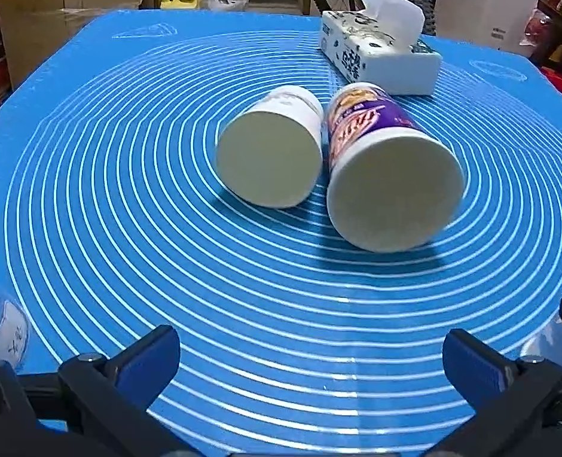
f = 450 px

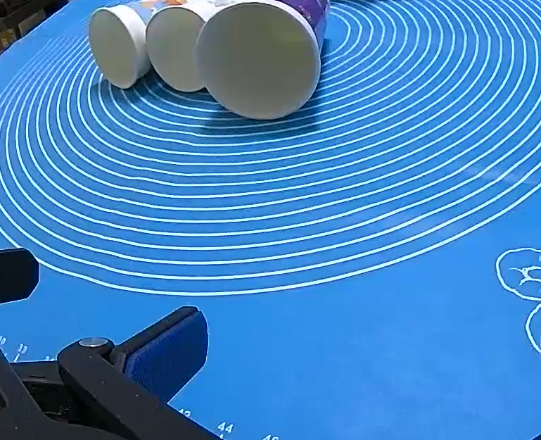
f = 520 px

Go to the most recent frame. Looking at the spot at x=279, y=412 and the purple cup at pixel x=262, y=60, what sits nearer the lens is the spot at x=279, y=412.
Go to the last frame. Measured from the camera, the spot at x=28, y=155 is 373 millimetres away.
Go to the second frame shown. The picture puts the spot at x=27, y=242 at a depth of 301 millimetres.
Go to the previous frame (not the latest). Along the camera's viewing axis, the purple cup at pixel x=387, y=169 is 240 millimetres out.
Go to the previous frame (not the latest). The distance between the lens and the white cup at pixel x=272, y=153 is 273 millimetres.
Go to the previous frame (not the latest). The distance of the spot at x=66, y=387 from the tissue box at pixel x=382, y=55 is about 401 millimetres.
